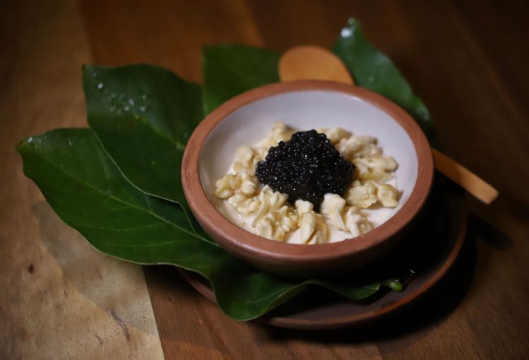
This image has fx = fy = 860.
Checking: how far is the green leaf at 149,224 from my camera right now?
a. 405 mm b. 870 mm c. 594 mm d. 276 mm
a
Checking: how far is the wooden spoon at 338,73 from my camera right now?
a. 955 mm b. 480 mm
b
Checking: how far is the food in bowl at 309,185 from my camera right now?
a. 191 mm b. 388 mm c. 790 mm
b
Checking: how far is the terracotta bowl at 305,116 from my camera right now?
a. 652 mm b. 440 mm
b
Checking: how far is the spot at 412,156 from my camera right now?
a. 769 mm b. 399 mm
b
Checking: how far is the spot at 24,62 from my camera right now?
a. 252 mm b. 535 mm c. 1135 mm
b
